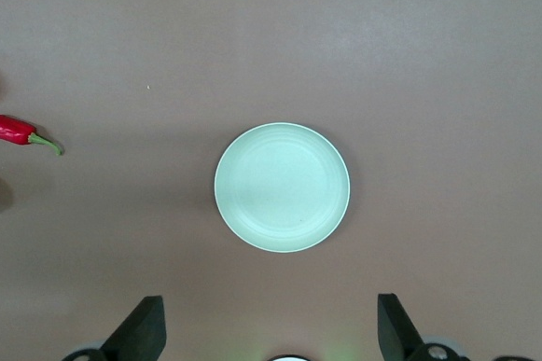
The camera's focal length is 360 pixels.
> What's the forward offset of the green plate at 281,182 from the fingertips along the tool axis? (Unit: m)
0.449 meters.
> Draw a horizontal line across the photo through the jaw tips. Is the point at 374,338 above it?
No.
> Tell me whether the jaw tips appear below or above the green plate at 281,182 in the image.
Below.
